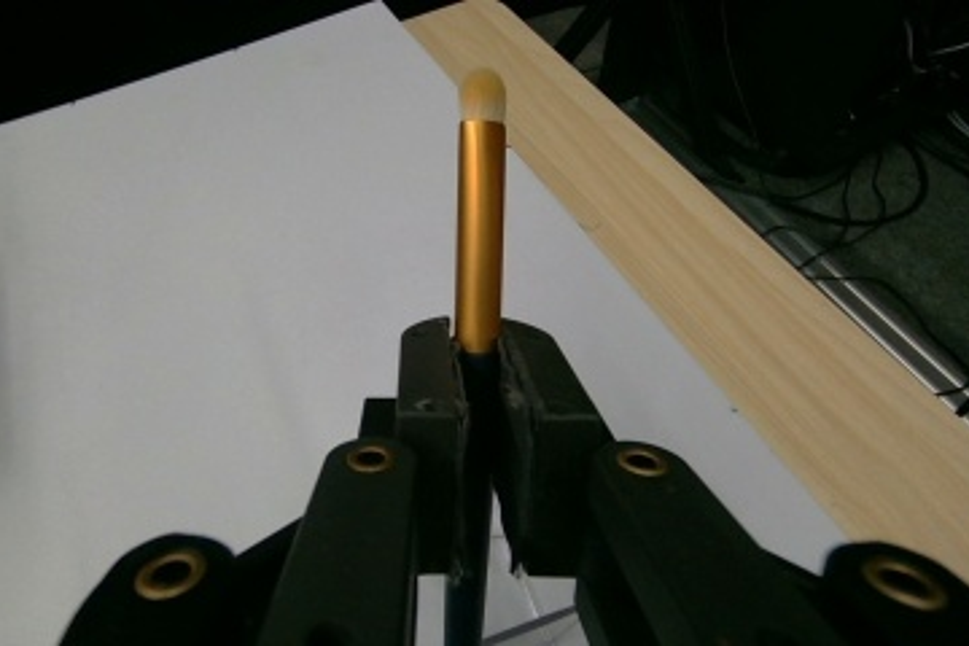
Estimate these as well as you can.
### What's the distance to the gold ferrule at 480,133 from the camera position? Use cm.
9.1 centimeters

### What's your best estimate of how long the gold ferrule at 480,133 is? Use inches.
1.4 inches

